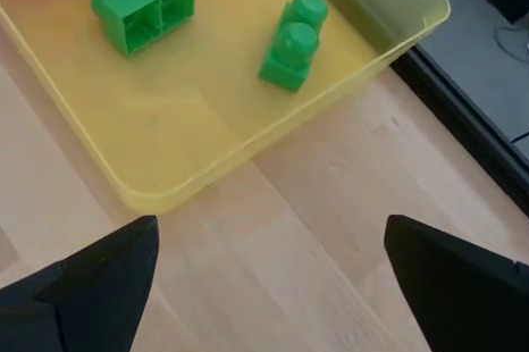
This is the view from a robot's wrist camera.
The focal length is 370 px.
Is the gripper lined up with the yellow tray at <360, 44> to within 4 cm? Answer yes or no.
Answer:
No
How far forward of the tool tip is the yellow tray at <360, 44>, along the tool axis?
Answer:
223 mm
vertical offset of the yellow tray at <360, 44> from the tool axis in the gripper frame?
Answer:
Up 44 mm
